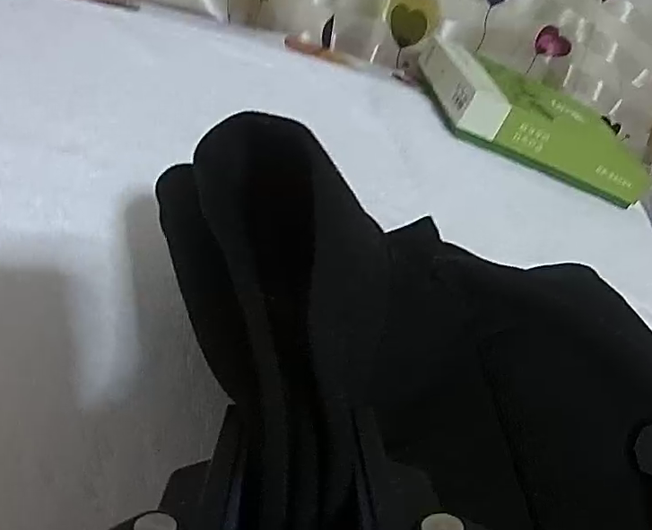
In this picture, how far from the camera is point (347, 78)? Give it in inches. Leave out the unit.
17.8
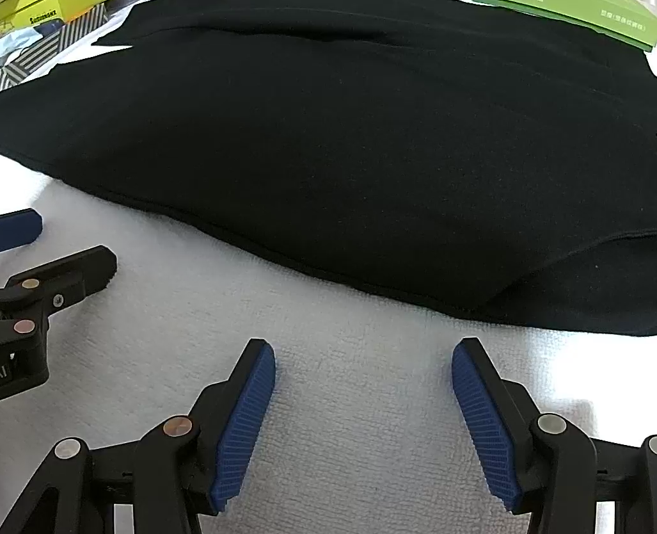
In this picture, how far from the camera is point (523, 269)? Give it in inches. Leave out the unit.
4.9
